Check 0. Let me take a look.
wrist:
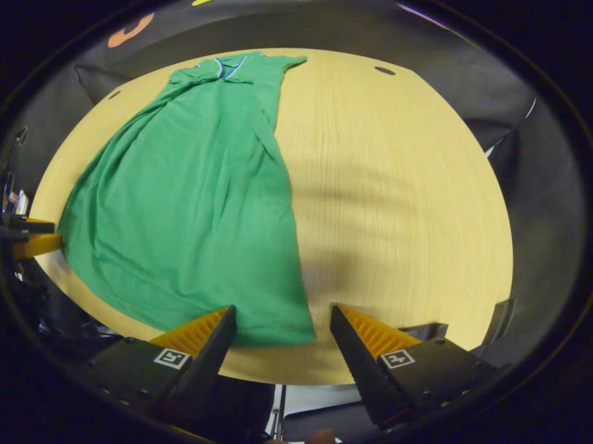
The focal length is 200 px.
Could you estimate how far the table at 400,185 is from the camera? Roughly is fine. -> 18cm
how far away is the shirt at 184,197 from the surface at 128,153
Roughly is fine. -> 14cm
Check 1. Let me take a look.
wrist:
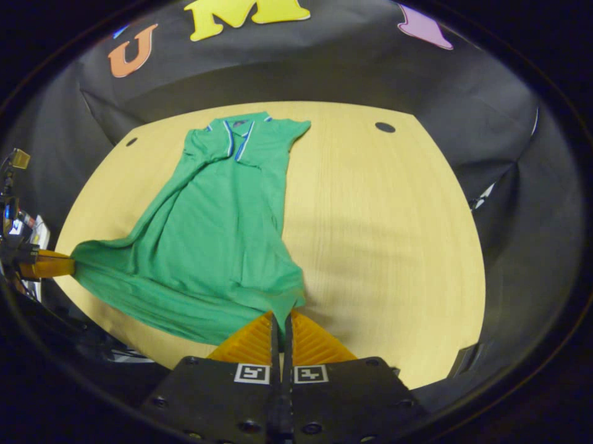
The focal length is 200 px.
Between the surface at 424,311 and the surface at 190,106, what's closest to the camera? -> the surface at 424,311
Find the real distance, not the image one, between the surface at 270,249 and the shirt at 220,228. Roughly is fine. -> 8cm
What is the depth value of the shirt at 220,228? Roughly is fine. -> 28cm
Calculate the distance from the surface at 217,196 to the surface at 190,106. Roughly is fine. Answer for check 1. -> 52cm
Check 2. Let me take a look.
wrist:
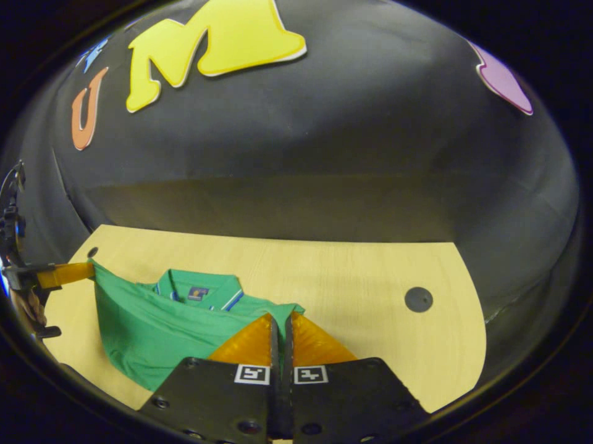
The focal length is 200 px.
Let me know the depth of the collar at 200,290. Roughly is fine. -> 29cm
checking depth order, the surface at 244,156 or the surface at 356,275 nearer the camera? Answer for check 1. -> the surface at 356,275
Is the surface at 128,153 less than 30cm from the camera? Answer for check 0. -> yes
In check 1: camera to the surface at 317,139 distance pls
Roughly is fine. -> 39cm
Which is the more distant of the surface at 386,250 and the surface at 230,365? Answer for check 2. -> the surface at 386,250
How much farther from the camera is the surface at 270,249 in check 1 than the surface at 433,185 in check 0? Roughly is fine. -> 8cm
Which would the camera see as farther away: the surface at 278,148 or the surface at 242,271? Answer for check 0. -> the surface at 278,148
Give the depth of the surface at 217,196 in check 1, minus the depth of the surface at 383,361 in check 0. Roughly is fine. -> 25cm
